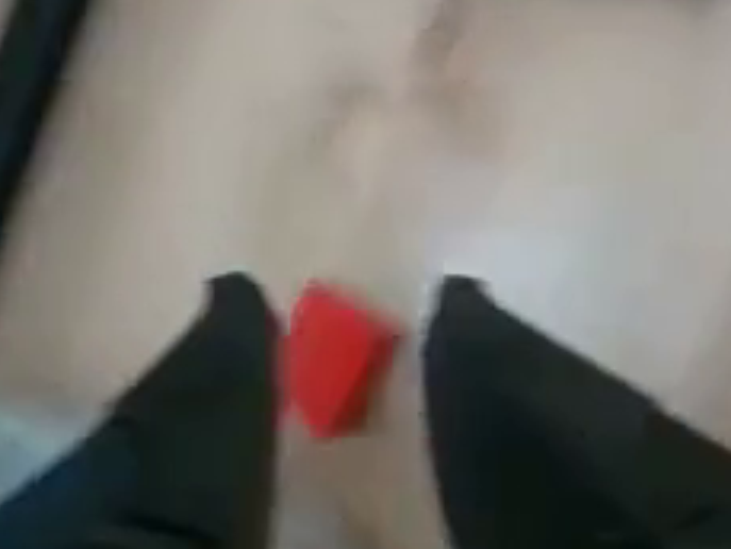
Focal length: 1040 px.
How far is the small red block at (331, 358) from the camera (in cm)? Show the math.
True size ≈ 3.6 cm
Opposite edges: (303, 429), (357, 296)
Size in pixels = sqrt((357 - 303)^2 + (429 - 296)^2) = 144 px
Depth = focal length * true size / size in pixels = 1040 * 3.6 / 144 = 26.0 cm
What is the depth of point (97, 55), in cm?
30.0
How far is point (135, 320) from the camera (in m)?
0.282
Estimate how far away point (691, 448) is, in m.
0.068
